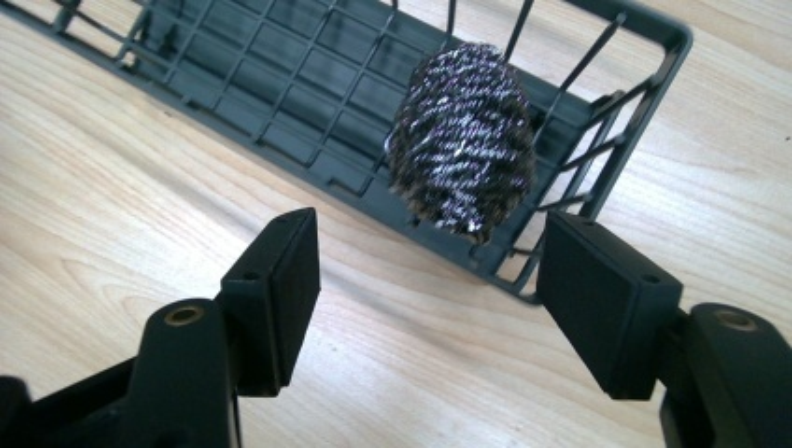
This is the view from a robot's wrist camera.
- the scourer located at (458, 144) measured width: 4.8 centimetres
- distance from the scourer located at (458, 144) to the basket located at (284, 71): 12.0 centimetres
